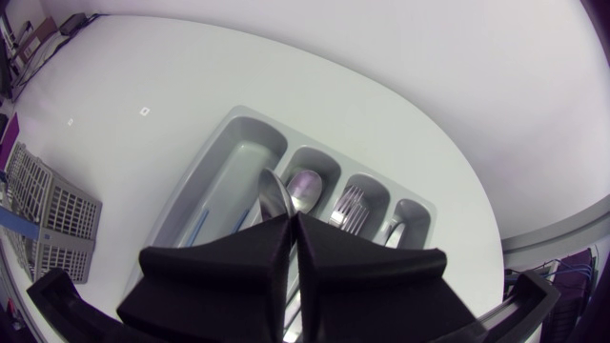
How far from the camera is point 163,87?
0.324m

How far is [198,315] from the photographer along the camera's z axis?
3.2cm

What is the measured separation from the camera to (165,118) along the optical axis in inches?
11.76

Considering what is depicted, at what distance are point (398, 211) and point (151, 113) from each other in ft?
1.340

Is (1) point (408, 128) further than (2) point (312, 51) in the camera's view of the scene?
No

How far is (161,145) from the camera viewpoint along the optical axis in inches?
11.02

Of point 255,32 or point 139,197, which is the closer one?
point 139,197

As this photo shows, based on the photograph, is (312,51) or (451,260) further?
(312,51)

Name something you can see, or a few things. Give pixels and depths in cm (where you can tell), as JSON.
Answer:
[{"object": "shiny metal spoon", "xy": [274, 195]}, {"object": "grey plastic drawer tray", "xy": [233, 162], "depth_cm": 28.2}]

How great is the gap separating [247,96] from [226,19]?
0.253 metres

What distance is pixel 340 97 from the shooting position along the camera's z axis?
35.4cm

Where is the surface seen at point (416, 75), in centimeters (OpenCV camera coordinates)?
(22.9, -16.2, 34.7)

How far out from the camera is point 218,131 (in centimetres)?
23.5

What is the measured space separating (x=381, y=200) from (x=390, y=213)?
2.2 centimetres

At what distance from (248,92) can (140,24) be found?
482 millimetres

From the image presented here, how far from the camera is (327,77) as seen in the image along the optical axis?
1.216 ft

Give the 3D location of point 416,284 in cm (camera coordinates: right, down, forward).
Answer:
(3.0, 3.1, 4.1)

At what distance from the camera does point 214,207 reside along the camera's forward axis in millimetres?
255
